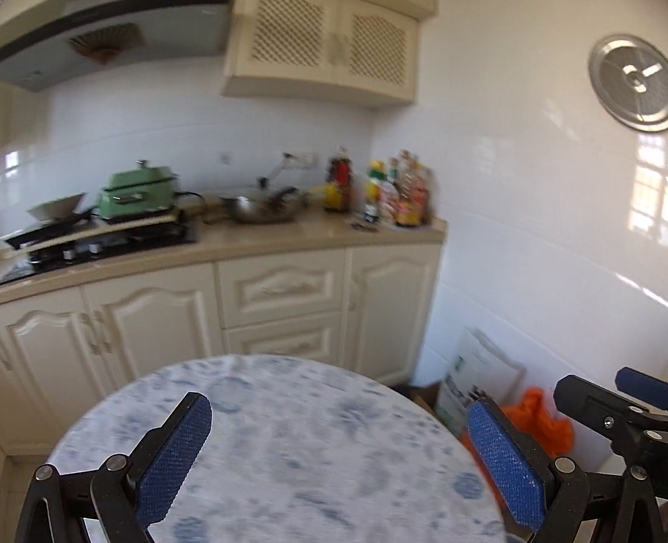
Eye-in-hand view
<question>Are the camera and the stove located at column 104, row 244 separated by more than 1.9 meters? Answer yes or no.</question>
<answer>No.</answer>
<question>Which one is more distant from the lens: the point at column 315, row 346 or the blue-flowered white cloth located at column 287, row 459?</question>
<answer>The point at column 315, row 346.</answer>
